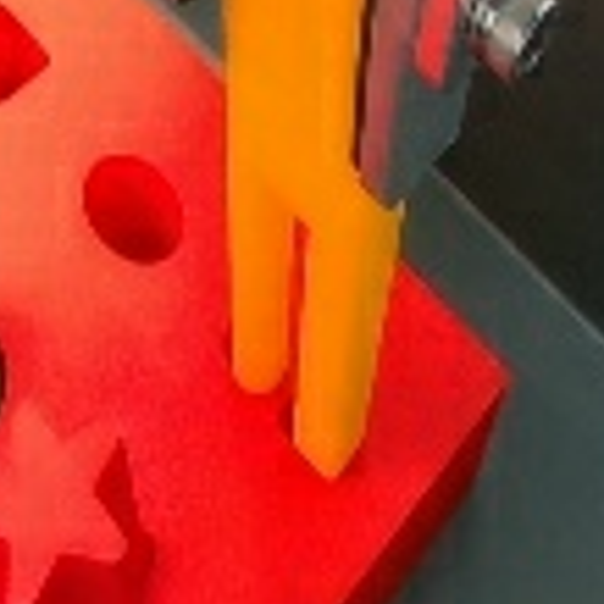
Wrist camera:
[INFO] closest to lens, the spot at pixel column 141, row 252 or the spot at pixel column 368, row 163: the spot at pixel column 368, row 163
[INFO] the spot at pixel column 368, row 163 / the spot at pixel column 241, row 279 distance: 77 millimeters
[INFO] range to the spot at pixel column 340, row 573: 223 millimeters
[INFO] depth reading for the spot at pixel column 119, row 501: 187 millimeters
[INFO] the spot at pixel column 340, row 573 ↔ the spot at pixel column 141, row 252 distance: 120 millimeters
